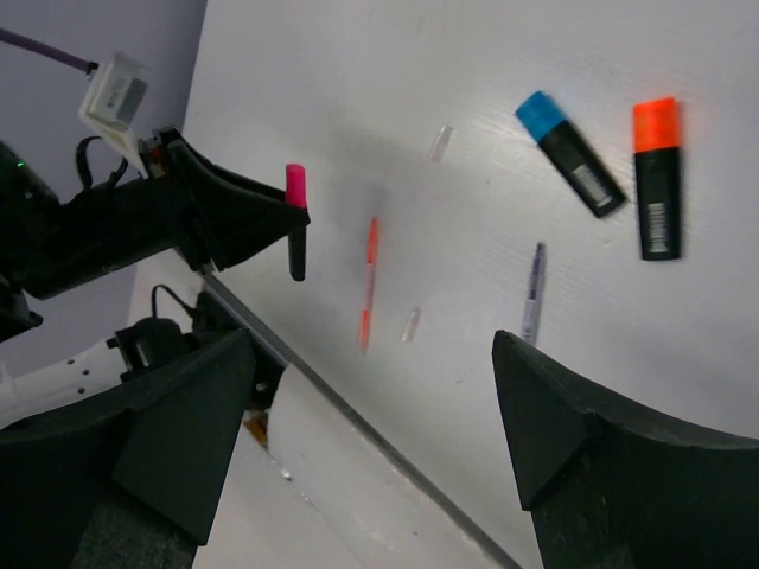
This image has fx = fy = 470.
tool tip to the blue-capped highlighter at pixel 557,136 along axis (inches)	8.5
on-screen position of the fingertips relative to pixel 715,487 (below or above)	above
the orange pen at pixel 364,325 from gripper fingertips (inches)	13.4
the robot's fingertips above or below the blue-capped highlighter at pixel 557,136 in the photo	below
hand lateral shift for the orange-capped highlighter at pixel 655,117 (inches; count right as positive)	6.9
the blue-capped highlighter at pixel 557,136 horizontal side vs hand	right
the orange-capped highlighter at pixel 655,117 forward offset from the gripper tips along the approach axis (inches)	7.6
